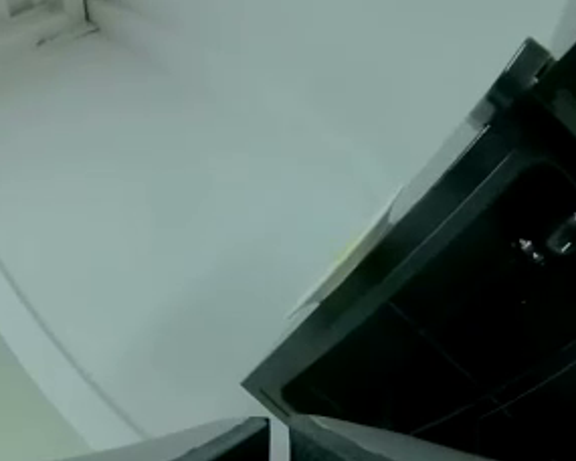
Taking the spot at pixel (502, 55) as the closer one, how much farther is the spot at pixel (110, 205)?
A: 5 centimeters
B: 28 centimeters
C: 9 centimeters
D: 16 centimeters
B: 28 centimeters

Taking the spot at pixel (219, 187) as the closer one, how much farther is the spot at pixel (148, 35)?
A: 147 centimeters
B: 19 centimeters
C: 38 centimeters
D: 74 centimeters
B: 19 centimeters

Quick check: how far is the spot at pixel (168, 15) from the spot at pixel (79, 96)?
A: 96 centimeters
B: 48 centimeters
B: 48 centimeters

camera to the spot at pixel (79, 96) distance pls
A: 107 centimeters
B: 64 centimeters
A: 107 centimeters

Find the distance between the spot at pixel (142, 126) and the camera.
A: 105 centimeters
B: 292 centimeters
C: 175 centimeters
A: 105 centimeters

